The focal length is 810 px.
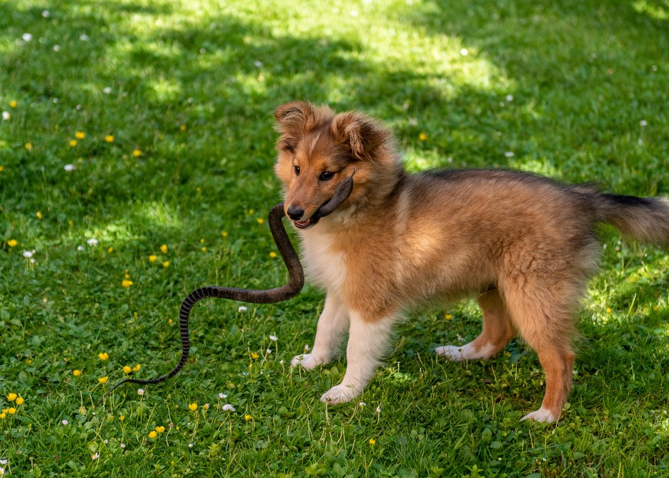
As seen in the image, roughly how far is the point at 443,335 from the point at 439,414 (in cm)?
106

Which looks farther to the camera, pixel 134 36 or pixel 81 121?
pixel 134 36

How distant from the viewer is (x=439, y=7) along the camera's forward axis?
1062cm

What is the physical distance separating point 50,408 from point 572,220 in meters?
3.07

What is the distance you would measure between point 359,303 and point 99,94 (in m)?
4.29

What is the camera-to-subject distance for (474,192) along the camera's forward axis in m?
4.72

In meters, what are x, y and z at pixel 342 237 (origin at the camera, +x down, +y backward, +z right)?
(-0.01, -4.79, 0.05)

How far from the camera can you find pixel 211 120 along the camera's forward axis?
781cm

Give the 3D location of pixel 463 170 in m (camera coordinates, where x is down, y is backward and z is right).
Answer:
(-0.42, -4.97, 0.78)

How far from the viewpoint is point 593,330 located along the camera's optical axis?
5.38 meters

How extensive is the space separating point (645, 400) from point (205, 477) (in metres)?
2.53

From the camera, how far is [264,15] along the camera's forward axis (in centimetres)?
985

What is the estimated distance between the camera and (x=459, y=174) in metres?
4.91

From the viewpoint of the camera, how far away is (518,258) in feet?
14.9

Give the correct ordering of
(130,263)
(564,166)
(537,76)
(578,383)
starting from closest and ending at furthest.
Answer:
(578,383) < (130,263) < (564,166) < (537,76)

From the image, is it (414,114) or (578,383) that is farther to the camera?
(414,114)

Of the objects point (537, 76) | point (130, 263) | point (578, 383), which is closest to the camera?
point (578, 383)

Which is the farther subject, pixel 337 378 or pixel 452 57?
pixel 452 57

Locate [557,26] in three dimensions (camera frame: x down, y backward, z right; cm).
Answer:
(-267, -1033, 280)

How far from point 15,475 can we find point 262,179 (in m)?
3.68

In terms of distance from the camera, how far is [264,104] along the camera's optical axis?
26.4 feet

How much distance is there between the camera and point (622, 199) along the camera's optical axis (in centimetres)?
472

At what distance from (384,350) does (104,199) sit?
2971 millimetres
